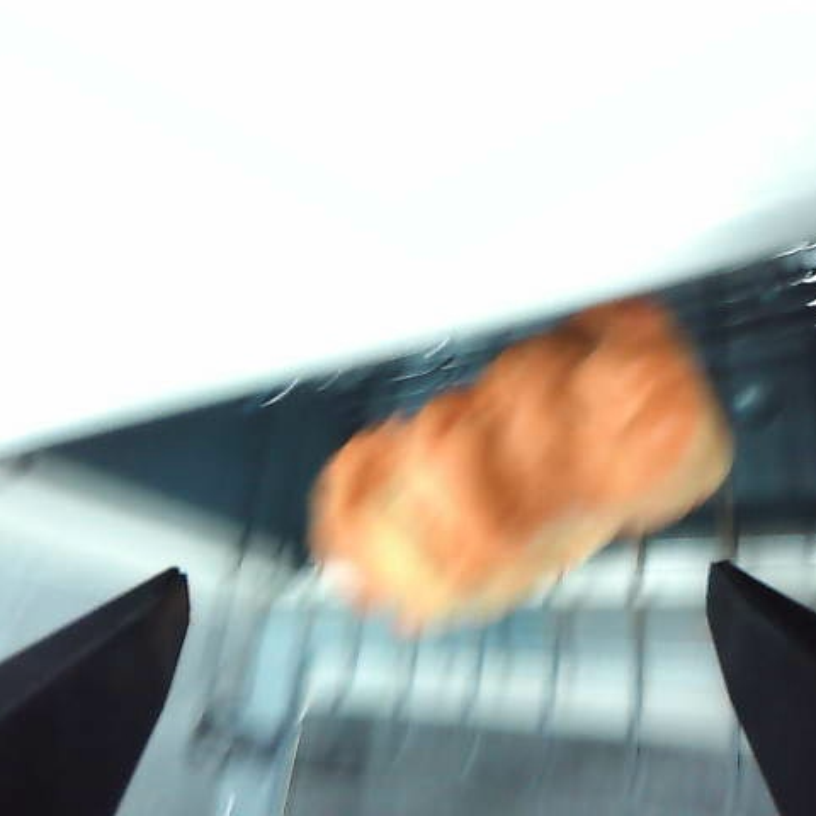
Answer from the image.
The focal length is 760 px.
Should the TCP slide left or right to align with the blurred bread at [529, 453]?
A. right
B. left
A
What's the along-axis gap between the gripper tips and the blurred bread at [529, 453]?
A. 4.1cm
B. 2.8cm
A
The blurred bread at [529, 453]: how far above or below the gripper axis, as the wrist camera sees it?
0.5cm up.
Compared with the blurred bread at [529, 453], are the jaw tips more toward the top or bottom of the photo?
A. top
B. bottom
B
